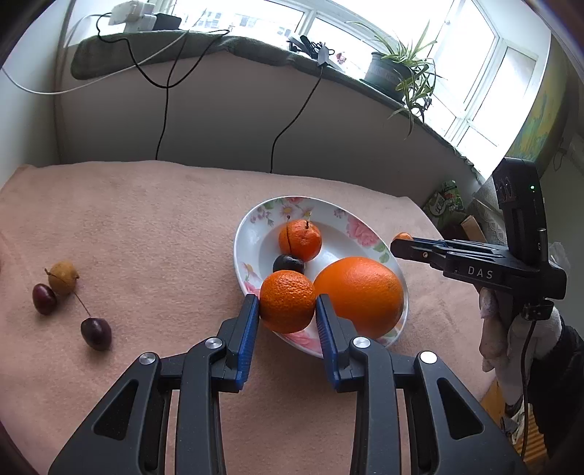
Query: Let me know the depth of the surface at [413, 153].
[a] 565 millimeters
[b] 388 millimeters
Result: a
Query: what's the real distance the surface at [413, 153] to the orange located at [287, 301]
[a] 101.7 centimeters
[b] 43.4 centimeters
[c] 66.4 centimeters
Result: c
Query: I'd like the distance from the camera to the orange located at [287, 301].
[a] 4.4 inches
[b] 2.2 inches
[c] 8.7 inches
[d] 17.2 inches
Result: a
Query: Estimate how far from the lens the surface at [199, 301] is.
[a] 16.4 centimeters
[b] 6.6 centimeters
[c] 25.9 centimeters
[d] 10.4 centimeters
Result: a
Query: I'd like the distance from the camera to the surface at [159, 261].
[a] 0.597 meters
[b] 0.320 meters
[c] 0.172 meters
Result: c
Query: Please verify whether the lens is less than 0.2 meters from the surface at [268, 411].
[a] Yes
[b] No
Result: a
